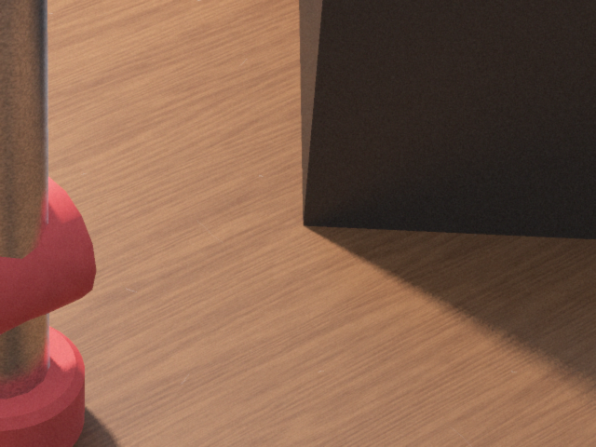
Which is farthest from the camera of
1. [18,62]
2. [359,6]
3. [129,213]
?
[129,213]

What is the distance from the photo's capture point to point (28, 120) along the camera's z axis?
87.5cm

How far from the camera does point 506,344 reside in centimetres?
106.2

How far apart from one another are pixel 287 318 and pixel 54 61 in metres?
0.244

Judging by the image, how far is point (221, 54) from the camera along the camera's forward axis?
1241 millimetres

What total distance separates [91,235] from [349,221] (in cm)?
13.0

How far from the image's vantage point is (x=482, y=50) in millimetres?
1059

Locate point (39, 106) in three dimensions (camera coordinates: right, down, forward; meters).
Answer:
(-0.102, -0.046, 0.877)

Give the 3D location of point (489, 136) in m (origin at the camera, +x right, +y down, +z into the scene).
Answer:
(0.094, -0.043, 1.090)

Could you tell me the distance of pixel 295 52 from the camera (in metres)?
1.247

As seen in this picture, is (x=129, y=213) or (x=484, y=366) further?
(x=129, y=213)

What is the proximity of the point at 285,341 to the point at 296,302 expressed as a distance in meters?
0.030

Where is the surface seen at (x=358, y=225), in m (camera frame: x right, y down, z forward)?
(0.031, 0.001, 1.124)

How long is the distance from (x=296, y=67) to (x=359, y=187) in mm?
148

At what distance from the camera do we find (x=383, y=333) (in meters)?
1.062

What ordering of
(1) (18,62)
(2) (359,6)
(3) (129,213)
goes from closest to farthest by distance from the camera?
1. (1) (18,62)
2. (2) (359,6)
3. (3) (129,213)

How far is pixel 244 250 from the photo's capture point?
1.104m

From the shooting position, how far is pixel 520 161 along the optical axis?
110.0 cm

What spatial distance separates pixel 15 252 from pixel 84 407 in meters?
0.107

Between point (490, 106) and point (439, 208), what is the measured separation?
66 mm

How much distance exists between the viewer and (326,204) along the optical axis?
111.5 cm

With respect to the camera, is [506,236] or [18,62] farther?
[506,236]
